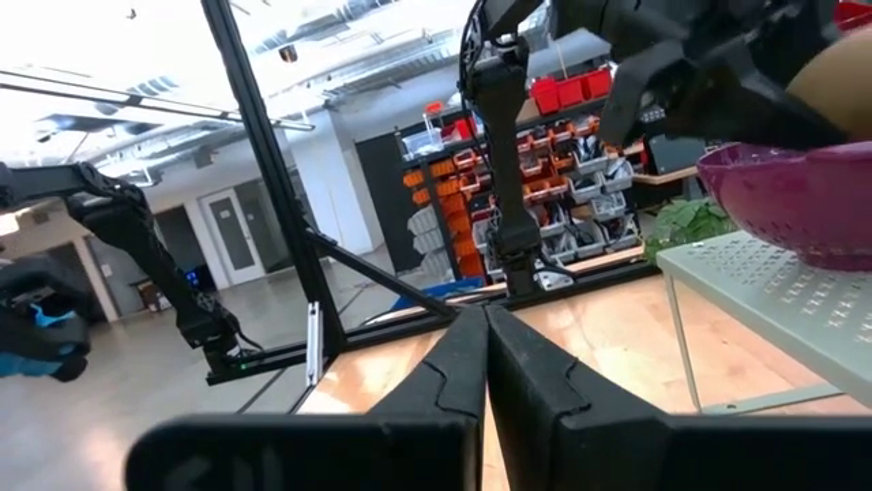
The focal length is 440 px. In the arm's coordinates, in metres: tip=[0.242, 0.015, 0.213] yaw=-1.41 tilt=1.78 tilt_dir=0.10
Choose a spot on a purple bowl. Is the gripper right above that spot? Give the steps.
Purple bowl: pixel (792, 192)
Spot straight below the gripper: below the picture
Error right in the picture ≈ 0.161 m
Error up in the picture ≈ 0.106 m
Picture right, in the arm's axes = (cos(yaw), sin(yaw)) = (cos(-1.41), sin(-1.41)) = (0.160, -0.987)
Picture up, in the arm's axes = (-sin(yaw), cos(yaw)) = (0.987, 0.160)
Move = error right * picture right + error up * picture up = 0.161 * (0.160, -0.987) + 0.106 * (0.987, 0.160) = (0.130, -0.142) m
Target = tip + move = (0.242, 0.015) + (0.130, -0.142) = (0.372, -0.127) m
Length of the move = sqrt(0.130^2 + (-0.142)^2) = 0.193 m
Lined up (within 0.02 m)? 0.193 >= 0.02, so no
